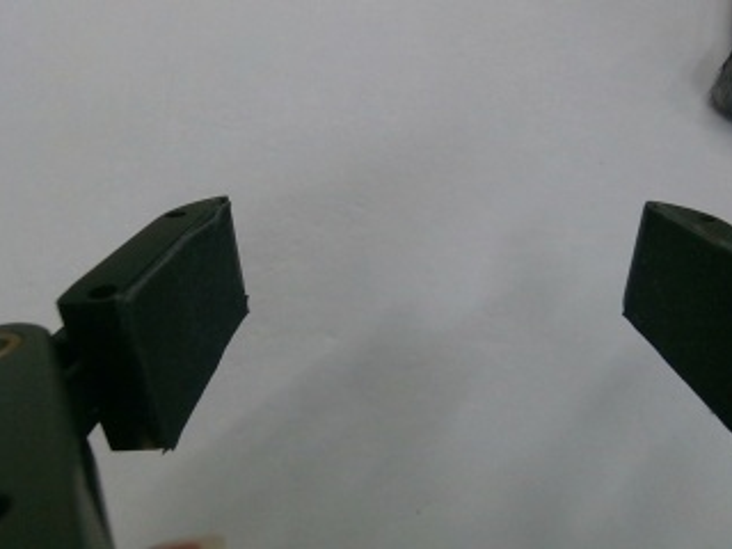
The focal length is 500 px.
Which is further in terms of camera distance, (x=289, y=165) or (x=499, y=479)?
(x=289, y=165)

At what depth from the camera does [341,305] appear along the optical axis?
0.469 feet

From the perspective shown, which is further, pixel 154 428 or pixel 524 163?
pixel 524 163

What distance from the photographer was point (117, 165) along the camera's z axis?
0.17 metres

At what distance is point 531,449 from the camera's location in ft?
0.39

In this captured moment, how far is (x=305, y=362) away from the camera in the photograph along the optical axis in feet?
0.45

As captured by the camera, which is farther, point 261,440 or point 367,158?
point 367,158

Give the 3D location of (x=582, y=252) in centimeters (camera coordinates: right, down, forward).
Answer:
(6.6, -0.7, 14.5)

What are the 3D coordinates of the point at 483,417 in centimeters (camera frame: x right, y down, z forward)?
(3.0, 3.7, 12.5)

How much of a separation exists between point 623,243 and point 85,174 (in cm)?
17.5

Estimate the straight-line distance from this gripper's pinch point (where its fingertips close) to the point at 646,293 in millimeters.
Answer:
44

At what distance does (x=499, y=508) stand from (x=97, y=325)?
0.10 m

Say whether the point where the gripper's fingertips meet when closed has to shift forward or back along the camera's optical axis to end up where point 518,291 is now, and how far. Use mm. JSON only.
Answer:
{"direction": "forward", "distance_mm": 34}

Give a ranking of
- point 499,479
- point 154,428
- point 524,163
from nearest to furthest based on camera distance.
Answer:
point 154,428 → point 499,479 → point 524,163

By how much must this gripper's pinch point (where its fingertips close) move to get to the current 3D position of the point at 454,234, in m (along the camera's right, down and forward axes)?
(0.013, -0.008, 0.045)

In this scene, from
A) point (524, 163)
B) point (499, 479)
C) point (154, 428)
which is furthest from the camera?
point (524, 163)

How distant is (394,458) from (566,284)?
0.07 meters

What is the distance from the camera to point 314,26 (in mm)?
203

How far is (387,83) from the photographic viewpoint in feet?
0.61

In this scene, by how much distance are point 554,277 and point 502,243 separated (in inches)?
0.74

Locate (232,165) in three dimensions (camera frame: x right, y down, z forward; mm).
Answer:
(-44, -36, 170)

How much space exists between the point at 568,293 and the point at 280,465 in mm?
91

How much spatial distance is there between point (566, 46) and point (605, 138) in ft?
0.16

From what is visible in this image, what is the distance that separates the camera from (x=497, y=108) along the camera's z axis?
0.17 metres

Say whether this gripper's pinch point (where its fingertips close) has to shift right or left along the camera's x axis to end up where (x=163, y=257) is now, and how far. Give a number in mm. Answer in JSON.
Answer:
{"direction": "left", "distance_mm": 45}

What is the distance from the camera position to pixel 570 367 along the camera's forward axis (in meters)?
0.13

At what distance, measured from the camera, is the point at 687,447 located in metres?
0.12
